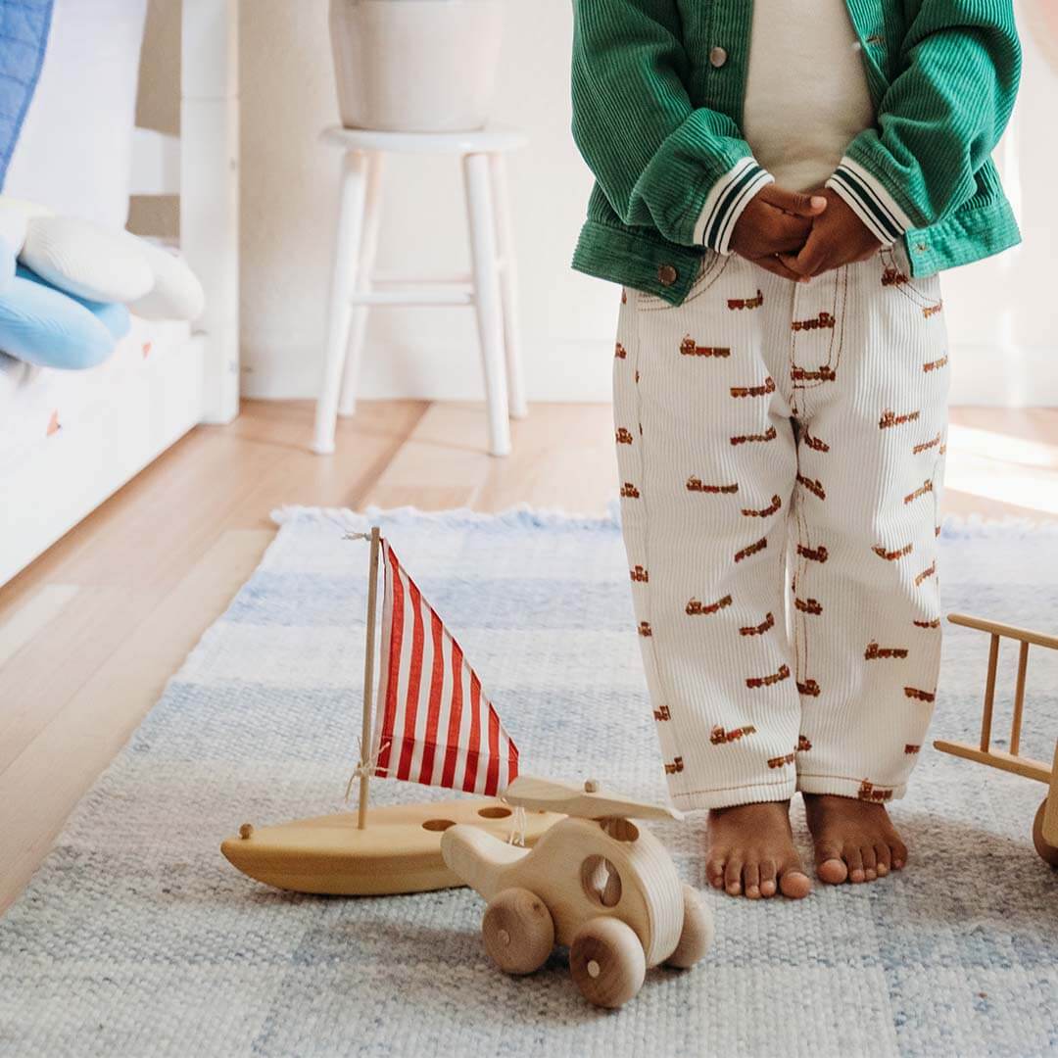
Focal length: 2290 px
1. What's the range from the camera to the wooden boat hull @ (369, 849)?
Approximately 1.750 meters.
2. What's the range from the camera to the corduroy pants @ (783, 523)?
Approximately 1.818 meters.
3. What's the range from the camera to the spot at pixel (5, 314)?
Approximately 2.246 meters.
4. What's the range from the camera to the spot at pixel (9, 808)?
Approximately 1.902 meters.
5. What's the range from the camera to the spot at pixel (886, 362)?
Approximately 1.745 meters.
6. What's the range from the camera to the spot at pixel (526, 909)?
Approximately 1.636 meters.
